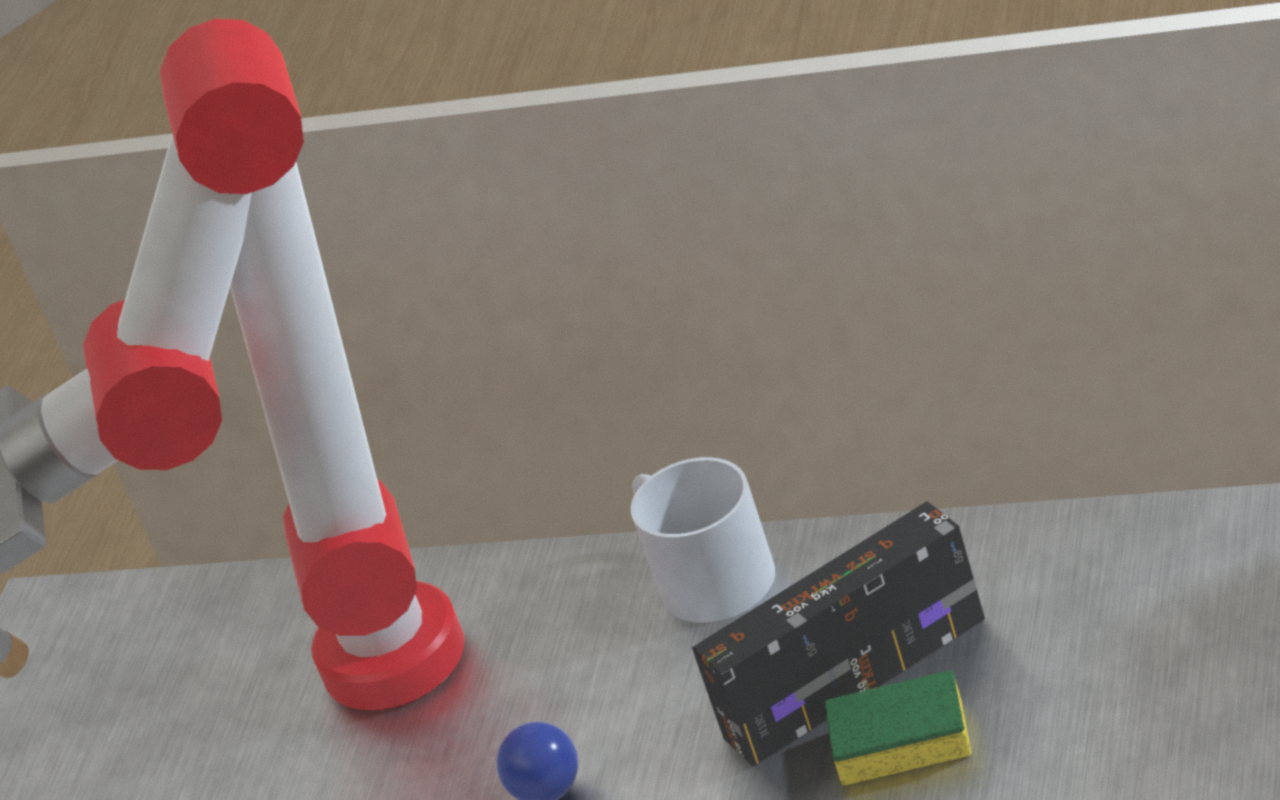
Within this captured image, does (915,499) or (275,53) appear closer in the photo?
(275,53)

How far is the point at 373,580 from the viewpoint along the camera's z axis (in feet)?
8.18

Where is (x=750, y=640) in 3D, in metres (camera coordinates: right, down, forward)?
(0.074, 0.162, 2.367)

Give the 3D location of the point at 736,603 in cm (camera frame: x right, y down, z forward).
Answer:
(6.9, 14.6, 252.5)

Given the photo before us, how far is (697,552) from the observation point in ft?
8.18

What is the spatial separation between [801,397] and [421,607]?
16.00 inches

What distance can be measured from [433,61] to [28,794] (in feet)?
8.62

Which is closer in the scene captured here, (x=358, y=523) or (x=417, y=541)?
(x=358, y=523)

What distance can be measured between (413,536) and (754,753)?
67.6 centimetres

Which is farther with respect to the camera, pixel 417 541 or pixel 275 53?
pixel 417 541

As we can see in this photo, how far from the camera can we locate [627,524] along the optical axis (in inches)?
115.92

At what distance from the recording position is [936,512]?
2420 millimetres

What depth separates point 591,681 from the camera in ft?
8.26

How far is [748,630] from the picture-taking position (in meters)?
2.38

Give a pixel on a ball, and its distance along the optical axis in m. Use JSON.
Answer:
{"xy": [537, 762], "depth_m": 2.392}

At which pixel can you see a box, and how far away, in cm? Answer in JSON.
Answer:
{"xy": [839, 632], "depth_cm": 238.9}

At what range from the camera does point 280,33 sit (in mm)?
5279

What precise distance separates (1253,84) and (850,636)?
51.3cm

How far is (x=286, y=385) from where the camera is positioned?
2405mm
